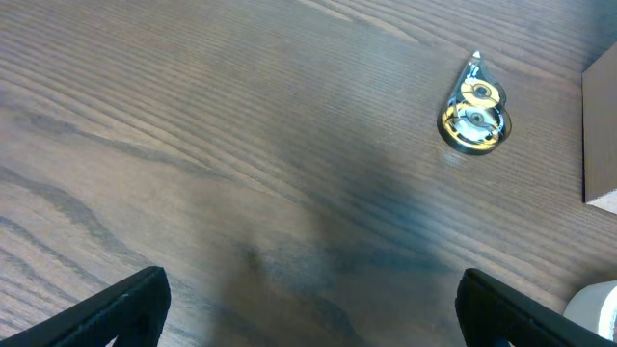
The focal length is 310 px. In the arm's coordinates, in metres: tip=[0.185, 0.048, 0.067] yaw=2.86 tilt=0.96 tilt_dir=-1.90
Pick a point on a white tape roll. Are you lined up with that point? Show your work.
White tape roll: pixel (592, 306)
Going straight down, the gripper lands at: (298, 310)
Gap right in the picture: about 0.146 m
Gap up in the picture: about 0.002 m
Picture right, in the arm's axes = (cos(yaw), sin(yaw)) = (cos(2.86), sin(2.86)) = (-0.961, 0.278)
Picture up, in the arm's axes = (-sin(yaw), cos(yaw)) = (-0.278, -0.961)
Move = gap right * picture right + gap up * picture up = 0.146 * (-0.961, 0.278) + 0.002 * (-0.278, -0.961) = (-0.141, 0.039) m
Goal = tip + move = (0.185, 0.048) + (-0.141, 0.039) = (0.044, 0.087) m
Length of the move = sqrt((-0.141)^2 + 0.039^2) = 0.146 m
Lined up (within 0.02 m)? 0.146 >= 0.02, so no
